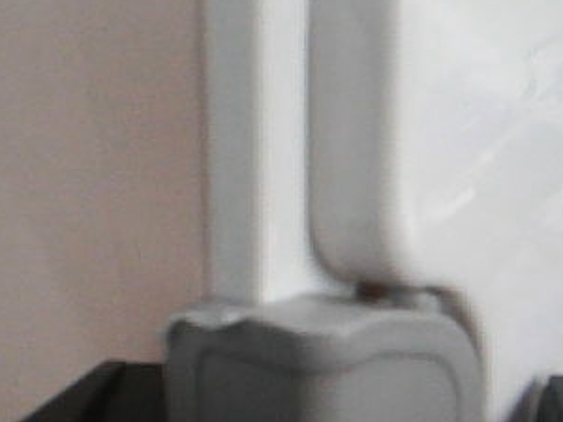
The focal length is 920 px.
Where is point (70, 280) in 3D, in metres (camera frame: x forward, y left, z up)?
(0.116, 0.026, -0.008)

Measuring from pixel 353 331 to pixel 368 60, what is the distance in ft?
0.082

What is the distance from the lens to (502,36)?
0.319 feet

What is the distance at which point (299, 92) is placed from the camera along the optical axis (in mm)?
89

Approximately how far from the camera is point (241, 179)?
89 millimetres

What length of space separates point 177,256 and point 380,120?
2.6cm

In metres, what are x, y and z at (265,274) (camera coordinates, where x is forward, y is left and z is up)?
(0.090, 0.002, -0.006)

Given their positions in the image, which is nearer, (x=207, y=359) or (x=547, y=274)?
(x=207, y=359)

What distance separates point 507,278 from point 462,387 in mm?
15

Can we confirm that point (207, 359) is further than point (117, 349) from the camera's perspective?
No

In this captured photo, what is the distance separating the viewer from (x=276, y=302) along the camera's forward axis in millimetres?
89

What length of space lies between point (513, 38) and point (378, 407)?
1.66 inches

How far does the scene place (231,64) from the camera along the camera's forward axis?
8.7 cm

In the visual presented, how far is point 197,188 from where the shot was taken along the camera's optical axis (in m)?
0.093

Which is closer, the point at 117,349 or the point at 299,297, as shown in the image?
the point at 299,297

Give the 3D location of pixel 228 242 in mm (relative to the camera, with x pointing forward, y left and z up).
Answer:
(91, 5, -3)

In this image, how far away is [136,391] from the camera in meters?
0.101

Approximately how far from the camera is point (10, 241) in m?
0.124

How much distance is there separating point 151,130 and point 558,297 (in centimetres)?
5.6

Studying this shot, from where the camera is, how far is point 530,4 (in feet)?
0.328
